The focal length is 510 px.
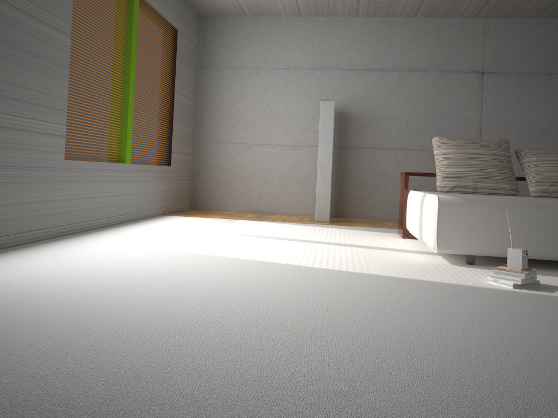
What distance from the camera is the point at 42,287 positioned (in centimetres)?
260

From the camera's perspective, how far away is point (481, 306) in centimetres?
266

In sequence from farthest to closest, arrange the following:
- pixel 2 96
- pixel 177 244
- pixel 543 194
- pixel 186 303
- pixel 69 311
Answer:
pixel 543 194, pixel 177 244, pixel 2 96, pixel 186 303, pixel 69 311

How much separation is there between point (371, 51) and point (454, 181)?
343cm

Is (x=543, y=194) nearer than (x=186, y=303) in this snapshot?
No

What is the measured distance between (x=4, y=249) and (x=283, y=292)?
2.19m

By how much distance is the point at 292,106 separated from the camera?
312 inches

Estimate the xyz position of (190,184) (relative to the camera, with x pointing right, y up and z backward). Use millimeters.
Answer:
(-1419, 397, -8101)

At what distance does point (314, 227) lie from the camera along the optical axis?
242 inches

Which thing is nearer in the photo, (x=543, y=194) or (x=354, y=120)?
(x=543, y=194)

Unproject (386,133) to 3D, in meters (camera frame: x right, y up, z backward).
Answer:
(1.66, 1.16, -7.79)

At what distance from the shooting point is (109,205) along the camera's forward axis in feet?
17.3

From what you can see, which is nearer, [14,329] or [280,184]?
[14,329]

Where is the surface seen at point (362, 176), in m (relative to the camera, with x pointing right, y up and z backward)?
(1.30, 0.51, -7.87)

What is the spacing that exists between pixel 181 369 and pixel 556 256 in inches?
126

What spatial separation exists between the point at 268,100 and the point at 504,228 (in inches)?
193

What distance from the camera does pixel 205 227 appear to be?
5.60 metres

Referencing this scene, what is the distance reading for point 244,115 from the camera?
8023mm

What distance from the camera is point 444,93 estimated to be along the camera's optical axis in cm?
764

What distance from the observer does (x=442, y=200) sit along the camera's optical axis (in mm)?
3893

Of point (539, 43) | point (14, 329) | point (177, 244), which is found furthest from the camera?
point (539, 43)

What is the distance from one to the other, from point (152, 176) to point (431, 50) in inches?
181

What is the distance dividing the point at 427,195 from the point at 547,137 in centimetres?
430
